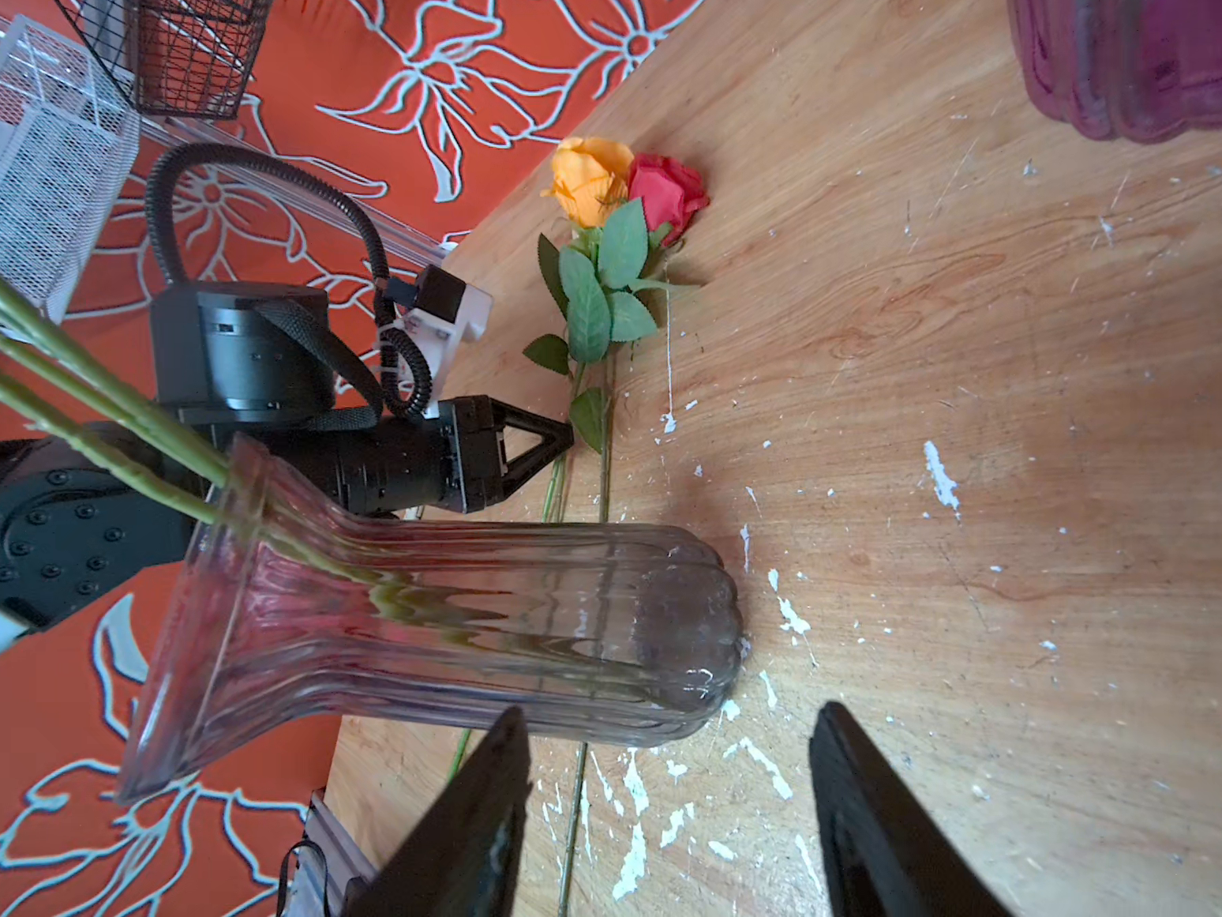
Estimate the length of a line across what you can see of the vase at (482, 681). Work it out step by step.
Actual size ~ 20.3 cm
Opposite edges: (167, 616), (698, 727)
Size in the image = sqrt((698 - 167)**2 + (727 - 616)**2) = 542 px
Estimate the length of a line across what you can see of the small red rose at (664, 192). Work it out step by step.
Actual size ~ 5.3 cm
Opposite edges: (633, 161), (691, 219)
Size in the image = sqrt((691 - 633)**2 + (219 - 161)**2) = 82 px
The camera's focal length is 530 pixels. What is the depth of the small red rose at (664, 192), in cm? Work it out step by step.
Distance from the camera = focal length * actual size / size in the image = 530 * 5.3 / 82 = 34.3 cm
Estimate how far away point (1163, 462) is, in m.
0.170
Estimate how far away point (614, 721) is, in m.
0.227
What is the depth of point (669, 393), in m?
0.360
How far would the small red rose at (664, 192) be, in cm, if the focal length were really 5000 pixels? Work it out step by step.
Distance from the camera = focal length * actual size / size in the image = 5000 * 5.3 / 82 = 323.2 cm
